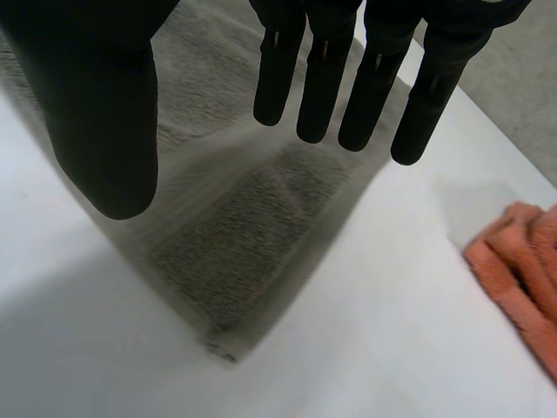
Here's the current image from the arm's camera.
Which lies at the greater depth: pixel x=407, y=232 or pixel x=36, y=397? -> pixel x=407, y=232
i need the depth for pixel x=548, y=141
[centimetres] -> 54.4
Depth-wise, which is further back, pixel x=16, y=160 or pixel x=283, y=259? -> pixel x=283, y=259
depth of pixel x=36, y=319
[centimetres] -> 12.5
